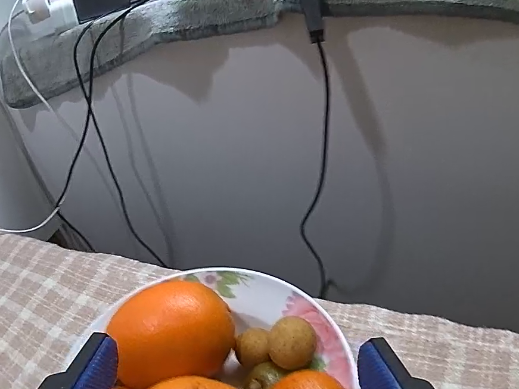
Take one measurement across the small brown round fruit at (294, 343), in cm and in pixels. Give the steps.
Real span ≈ 2.5 cm
Opposite edges: (269, 343), (316, 343)
Span in the image = 316 − 269 = 47 px
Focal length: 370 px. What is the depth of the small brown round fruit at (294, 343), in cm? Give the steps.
Depth = focal length × real span ÷ span in the image = 370 × 2.5 ÷ 47 = 19.7 cm
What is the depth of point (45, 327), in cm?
28.4
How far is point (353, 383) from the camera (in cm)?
16.9
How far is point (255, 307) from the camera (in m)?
0.230
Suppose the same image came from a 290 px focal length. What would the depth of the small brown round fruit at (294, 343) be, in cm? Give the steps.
Depth = focal length × real span ÷ span in the image = 290 × 2.5 ÷ 47 = 15.4 cm
